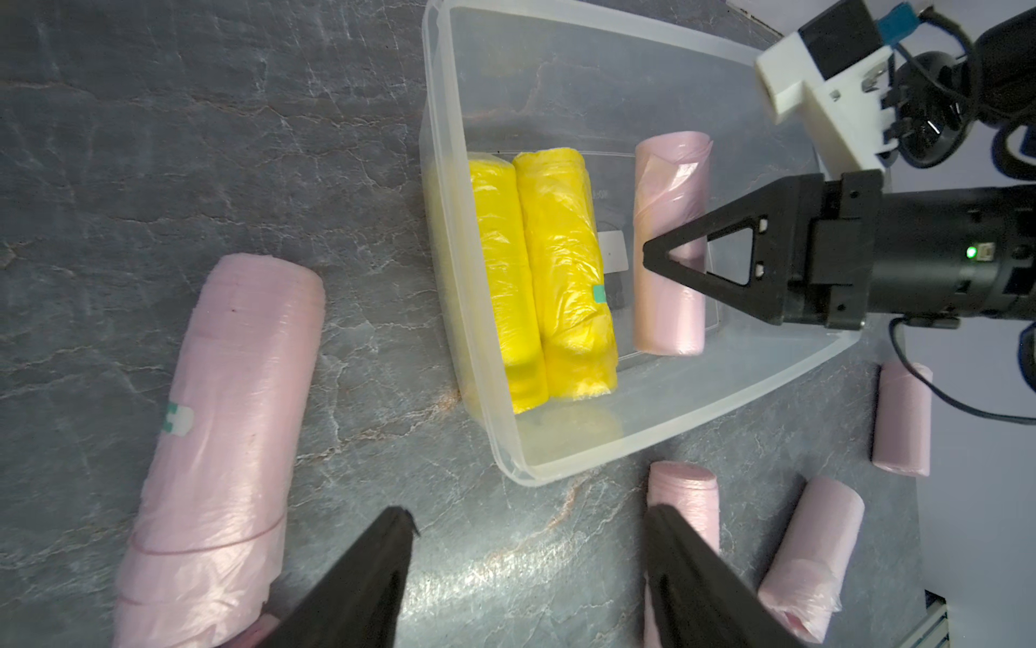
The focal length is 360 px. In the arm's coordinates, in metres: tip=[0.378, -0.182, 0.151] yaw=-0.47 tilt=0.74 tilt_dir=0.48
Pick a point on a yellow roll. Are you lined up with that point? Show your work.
Yellow roll: at (573, 316)
Going straight down, the gripper lands at: (412, 435)
Offset right in the image ≈ 0.077 m
Offset up in the image ≈ 0.064 m
Image right, in the arm's axes = (cos(yaw), sin(yaw)) = (cos(-0.47), sin(-0.47)) = (0.892, -0.453)
Image up, in the arm's axes = (-sin(yaw), cos(yaw)) = (0.453, 0.892)
Move = offset right × image right + offset up × image up = 0.077 × (0.892, -0.453) + 0.064 × (0.453, 0.892) = (0.098, 0.022) m
Goal = tip + move = (0.378, -0.182) + (0.098, 0.022) = (0.476, -0.160) m
Distance to move = √(0.098² + 0.022²) = 0.100 m
Lined up (within 0.02 m)? 0.100 ≥ 0.02, so no
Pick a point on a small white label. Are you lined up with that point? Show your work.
Small white label: at (613, 250)
Going straight down, the gripper lands at: (412, 435)
Offset right in the image ≈ 0.150 m
Offset up in the image ≈ 0.121 m
Image right, in the arm's axes = (cos(yaw), sin(yaw)) = (cos(-0.47), sin(-0.47)) = (0.892, -0.453)
Image up, in the arm's axes = (-sin(yaw), cos(yaw)) = (0.453, 0.892)
Move = offset right × image right + offset up × image up = 0.150 × (0.892, -0.453) + 0.121 × (0.453, 0.892) = (0.189, 0.040) m
Goal = tip + move = (0.378, -0.182) + (0.189, 0.040) = (0.567, -0.142) m
Distance to move = √(0.189² + 0.040²) = 0.193 m
Lined up (within 0.02 m)? 0.193 ≥ 0.02, so no
